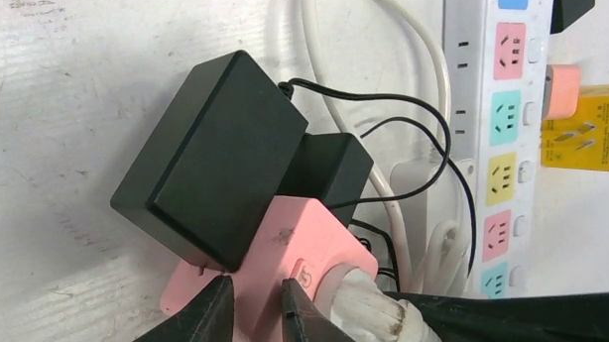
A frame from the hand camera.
- Pulled directly away from the camera, would the black adapter @ <194, 191> lead the way ahead of the yellow plug @ <595, 141>?
= no
- In a horizontally mirrored copy of this shot, the yellow plug @ <595, 141> sits on which side of the pink plug @ <303, 243>, left or right?
= left
- If tape were laid horizontally from the left edge of the picture, which would it reach using less tape, the pink plug @ <303, 243> or the black adapter @ <194, 191>?
= the black adapter
- Where, right or left, would the yellow plug @ <595, 141> be in a left-right mirrored copy of the picture?
= left
